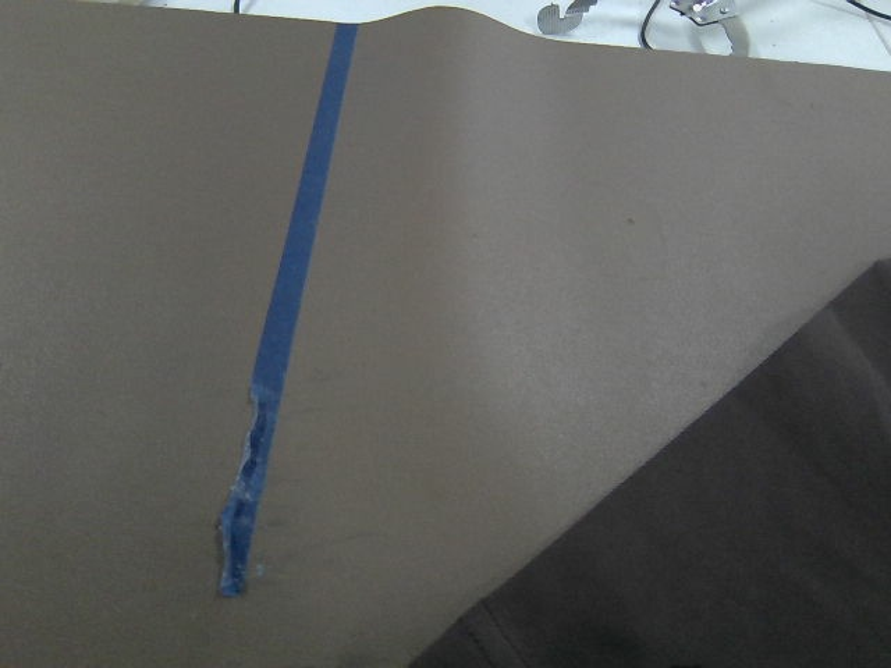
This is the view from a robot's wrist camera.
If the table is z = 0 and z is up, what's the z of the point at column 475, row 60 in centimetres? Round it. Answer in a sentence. Measured up from the table, the point at column 475, row 60 is at 0 centimetres.
